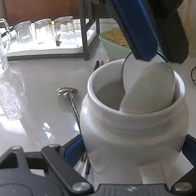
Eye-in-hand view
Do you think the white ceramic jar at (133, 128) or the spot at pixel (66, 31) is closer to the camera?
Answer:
white ceramic jar at (133, 128)
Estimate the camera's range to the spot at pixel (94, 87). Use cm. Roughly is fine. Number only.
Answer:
11
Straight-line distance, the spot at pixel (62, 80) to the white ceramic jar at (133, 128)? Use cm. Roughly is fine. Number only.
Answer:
29
